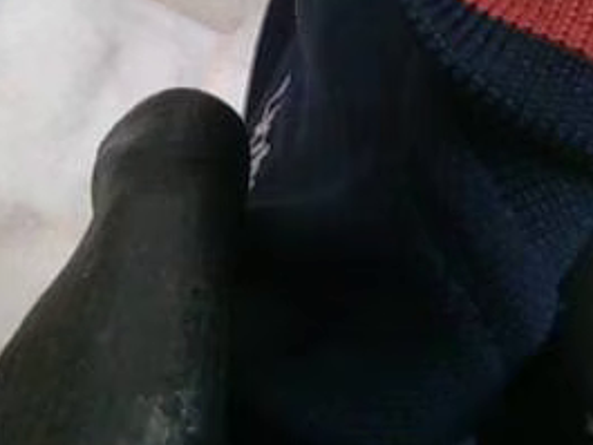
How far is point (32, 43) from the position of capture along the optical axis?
2.927ft

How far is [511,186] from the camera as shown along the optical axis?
0.056 metres

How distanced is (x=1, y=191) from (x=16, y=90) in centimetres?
10.9

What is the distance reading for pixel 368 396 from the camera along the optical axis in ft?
0.211

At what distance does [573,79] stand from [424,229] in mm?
13

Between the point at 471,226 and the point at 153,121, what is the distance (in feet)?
0.124

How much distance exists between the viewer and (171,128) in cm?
8.1

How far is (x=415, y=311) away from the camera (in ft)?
0.203

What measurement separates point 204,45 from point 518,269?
0.894m

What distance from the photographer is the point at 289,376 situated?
0.218ft

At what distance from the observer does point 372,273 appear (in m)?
0.063

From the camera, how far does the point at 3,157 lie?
0.834 metres

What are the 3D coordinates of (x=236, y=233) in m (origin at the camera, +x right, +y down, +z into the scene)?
(-0.005, 0.001, 0.070)

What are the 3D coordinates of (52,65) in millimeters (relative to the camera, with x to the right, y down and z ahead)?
(-242, -155, 885)

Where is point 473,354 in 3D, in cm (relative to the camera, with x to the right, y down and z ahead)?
(1.2, 0.9, 6.1)

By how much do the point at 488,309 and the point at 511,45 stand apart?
1.7cm

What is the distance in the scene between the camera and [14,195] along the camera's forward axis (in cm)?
81.9
